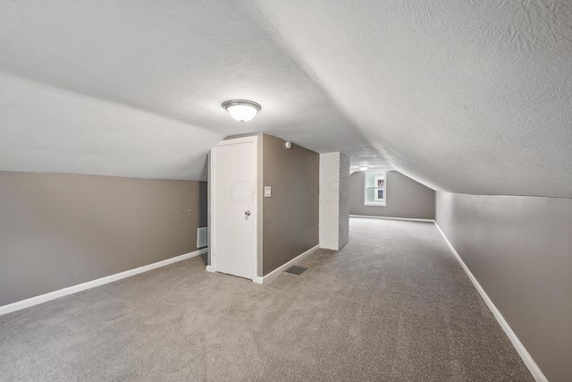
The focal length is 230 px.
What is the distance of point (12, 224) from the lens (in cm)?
236

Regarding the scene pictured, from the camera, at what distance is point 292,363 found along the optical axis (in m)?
1.65

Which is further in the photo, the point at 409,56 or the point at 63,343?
the point at 63,343

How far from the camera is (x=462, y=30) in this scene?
56cm

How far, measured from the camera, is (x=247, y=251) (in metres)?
3.21

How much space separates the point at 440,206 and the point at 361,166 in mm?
2559

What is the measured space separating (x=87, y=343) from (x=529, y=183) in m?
3.34

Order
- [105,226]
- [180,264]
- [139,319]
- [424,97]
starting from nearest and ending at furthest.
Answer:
[424,97]
[139,319]
[105,226]
[180,264]

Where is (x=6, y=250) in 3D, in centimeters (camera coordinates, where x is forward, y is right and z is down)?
(232, -281, 59)

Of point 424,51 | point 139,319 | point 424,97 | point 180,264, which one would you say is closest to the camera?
point 424,51

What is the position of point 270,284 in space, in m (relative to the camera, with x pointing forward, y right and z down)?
(3.00, -0.20, 1.22)

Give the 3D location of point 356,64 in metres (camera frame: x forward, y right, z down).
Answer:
(1.09, 0.33, -0.59)

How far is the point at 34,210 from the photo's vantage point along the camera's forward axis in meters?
2.49

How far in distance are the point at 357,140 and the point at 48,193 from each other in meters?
3.95

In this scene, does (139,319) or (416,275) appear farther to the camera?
(416,275)

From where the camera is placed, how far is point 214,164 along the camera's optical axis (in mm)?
3451

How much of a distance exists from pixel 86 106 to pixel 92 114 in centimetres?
10

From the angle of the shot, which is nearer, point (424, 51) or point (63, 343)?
point (424, 51)

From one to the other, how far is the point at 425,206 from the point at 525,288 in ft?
25.4

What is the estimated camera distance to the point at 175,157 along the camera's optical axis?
129 inches

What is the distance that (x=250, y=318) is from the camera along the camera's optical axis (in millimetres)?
2203

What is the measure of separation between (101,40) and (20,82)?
956mm

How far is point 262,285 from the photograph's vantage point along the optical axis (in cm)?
297
